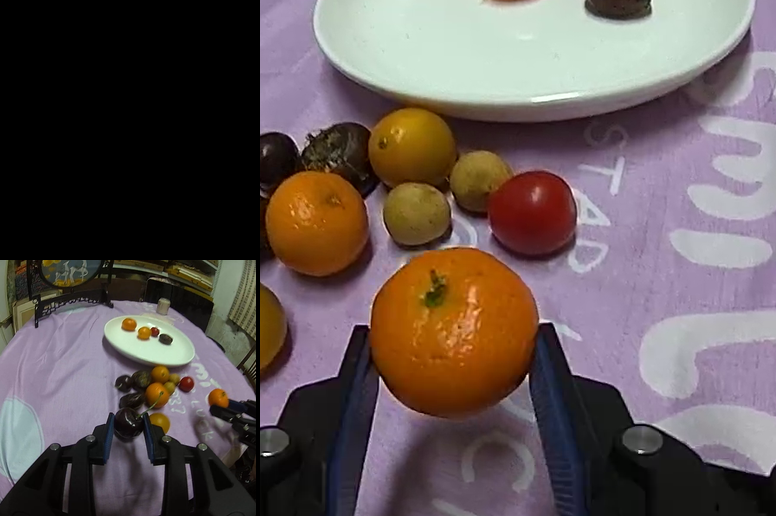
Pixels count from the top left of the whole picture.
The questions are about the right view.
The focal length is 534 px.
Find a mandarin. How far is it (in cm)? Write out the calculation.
Position in the image: (453, 328)
Edges: (454, 247), (454, 417)
Apparent size = 417 − 247 = 170 px
Actual size ≈ 3.6 cm
Depth = focal length × actual size ÷ apparent size = 534 × 3.6 ÷ 170 = 11.3 cm
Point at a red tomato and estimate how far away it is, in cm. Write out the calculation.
Position in the image: (533, 211)
Edges: (487, 215), (578, 215)
Apparent size = 578 − 487 = 91 px
Actual size ≈ 3.3 cm
Depth = focal length × actual size ÷ apparent size = 534 × 3.3 ÷ 91 = 19.4 cm
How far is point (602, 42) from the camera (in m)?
0.269
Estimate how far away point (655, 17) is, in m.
0.277
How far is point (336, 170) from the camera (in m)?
0.225
